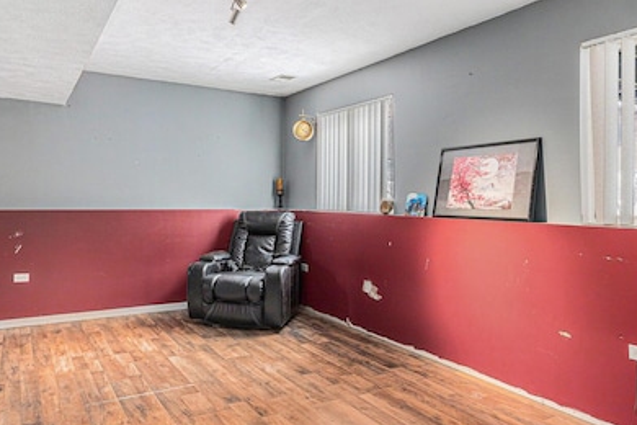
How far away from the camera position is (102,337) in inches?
159

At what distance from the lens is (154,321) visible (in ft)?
15.1

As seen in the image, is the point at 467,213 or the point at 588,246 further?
the point at 467,213

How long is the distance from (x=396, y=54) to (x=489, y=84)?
1.08m

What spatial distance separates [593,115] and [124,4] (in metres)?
3.04

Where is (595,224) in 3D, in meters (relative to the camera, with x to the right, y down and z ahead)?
(1.60, 0.07, 2.89)

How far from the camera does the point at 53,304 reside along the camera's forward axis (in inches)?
175

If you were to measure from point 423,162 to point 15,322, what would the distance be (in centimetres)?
400

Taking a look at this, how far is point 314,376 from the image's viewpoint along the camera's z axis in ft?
10.8

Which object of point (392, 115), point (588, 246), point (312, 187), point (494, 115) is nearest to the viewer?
point (588, 246)

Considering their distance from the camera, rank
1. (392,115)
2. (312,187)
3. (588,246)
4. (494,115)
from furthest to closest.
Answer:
(312,187) > (392,115) > (494,115) > (588,246)

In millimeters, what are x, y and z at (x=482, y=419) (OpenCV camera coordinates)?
(907, 1153, 2754)

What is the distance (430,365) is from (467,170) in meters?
1.47

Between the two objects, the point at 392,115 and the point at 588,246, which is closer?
the point at 588,246

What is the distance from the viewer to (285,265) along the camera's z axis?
4482 mm

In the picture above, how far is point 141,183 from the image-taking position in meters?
5.00

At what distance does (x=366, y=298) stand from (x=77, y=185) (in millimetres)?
3077

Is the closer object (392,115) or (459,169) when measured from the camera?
(459,169)

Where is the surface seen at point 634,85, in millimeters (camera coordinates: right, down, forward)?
(1749, -709, 2771)

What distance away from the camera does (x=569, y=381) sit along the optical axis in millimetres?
2872

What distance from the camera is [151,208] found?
5065mm

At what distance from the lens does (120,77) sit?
15.9ft

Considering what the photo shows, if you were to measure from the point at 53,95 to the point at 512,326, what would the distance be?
4.20 meters
